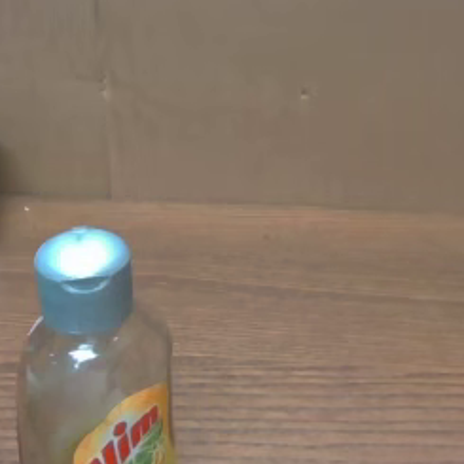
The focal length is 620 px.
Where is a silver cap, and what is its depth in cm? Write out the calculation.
Location: (82, 260)
Opposite edges: (79, 227), (88, 331)
Size in the image = sqrt((88 - 79)^2 + (331 - 227)^2) = 104 px
Real size ≈ 3.4 cm
Distance = focal length * real size / size in the image = 620 * 3.4 / 104 = 20.3 cm
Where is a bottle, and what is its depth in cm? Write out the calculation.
Location: (95, 408)
Opposite edges: (18, 404), (169, 396)
Size in the image = sqrt((169 - 18)^2 + (404 - 396)^2) = 151 px
Real size ≈ 5.3 cm
Distance = focal length * real size / size in the image = 620 * 5.3 / 151 = 21.8 cm
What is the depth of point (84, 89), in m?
0.60
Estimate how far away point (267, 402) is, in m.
0.37
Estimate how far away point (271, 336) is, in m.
0.43
